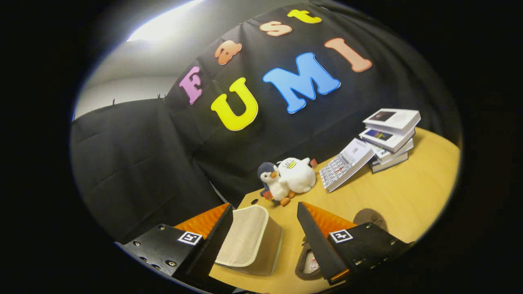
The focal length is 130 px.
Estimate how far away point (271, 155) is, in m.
0.838
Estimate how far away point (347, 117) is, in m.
0.610
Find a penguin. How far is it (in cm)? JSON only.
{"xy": [296, 172], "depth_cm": 58.0}
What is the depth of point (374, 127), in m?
0.463
